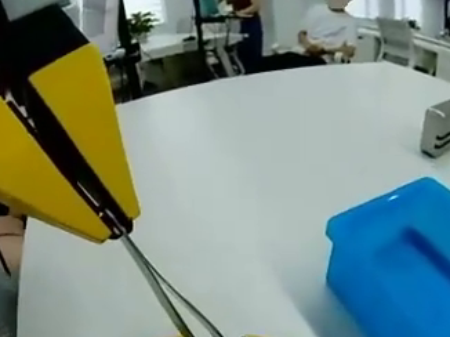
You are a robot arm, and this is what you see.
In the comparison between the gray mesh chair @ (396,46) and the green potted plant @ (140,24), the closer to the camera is the gray mesh chair.
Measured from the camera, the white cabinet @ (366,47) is 2464 millimetres away.
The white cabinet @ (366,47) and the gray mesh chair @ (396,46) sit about 450 millimetres from each other.
